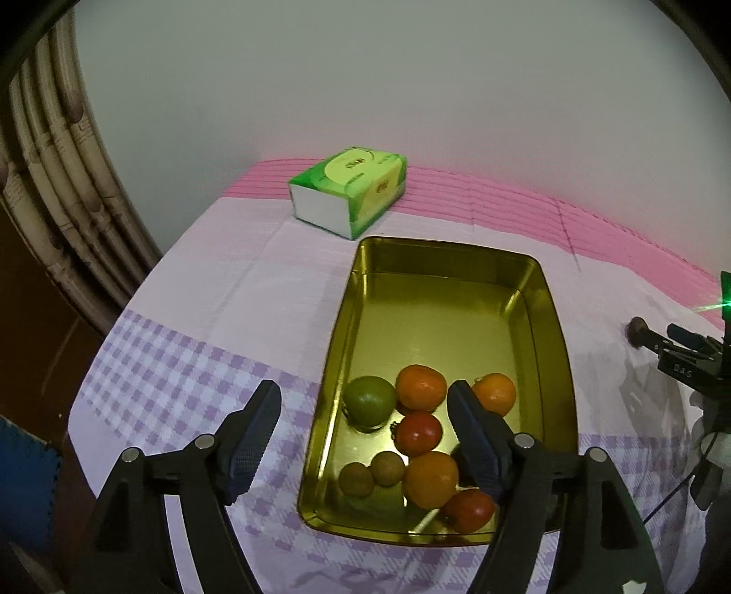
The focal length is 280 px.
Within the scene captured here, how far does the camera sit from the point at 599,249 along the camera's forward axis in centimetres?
31.0

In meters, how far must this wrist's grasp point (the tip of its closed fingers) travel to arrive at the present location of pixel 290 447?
0.11

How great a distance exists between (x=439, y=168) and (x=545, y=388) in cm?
38.8

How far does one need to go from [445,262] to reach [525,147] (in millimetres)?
289

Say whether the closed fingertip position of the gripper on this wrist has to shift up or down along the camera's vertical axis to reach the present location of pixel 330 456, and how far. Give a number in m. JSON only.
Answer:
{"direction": "down", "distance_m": 0.072}

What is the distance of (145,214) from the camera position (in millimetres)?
761

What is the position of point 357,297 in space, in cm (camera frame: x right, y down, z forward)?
(-0.5, -1.3, 26.3)

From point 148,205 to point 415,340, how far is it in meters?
1.00

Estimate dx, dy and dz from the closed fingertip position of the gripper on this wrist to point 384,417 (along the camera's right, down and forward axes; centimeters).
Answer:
(1.5, 4.0, 5.6)

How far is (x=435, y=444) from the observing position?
169 millimetres

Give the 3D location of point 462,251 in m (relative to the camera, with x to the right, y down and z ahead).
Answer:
(0.092, -0.055, 0.250)

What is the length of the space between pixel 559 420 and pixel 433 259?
18.4 centimetres

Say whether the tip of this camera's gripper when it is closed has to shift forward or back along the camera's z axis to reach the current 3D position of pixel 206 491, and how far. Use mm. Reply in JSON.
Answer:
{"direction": "back", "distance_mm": 78}

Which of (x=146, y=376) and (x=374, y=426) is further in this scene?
(x=146, y=376)

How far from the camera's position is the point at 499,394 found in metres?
0.17

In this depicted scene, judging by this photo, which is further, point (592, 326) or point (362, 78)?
point (362, 78)

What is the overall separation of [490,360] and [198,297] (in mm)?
312

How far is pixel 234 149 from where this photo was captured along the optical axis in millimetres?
494

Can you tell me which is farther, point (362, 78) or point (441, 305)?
point (362, 78)

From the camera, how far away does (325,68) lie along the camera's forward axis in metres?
0.33

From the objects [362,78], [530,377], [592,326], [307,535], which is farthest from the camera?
[362,78]

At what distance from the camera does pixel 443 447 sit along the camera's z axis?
18.7 cm

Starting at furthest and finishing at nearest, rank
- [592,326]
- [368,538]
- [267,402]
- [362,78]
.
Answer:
[362,78], [592,326], [368,538], [267,402]

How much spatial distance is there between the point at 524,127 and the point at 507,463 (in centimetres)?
46.3

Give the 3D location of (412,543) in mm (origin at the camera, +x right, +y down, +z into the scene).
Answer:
(27, 126, 113)

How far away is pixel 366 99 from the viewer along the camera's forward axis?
362mm

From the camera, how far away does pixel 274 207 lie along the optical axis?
0.38 m
